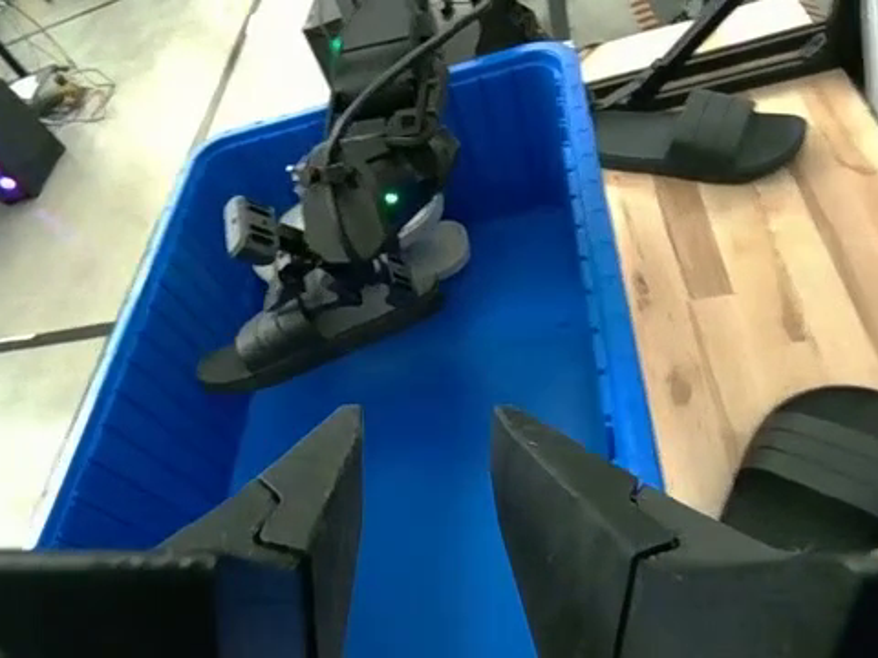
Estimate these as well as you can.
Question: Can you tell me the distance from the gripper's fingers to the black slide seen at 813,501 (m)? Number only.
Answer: 0.431

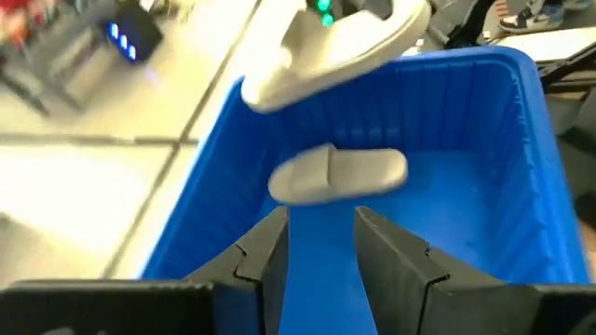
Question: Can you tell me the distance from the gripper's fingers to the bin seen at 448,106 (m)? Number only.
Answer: 0.429

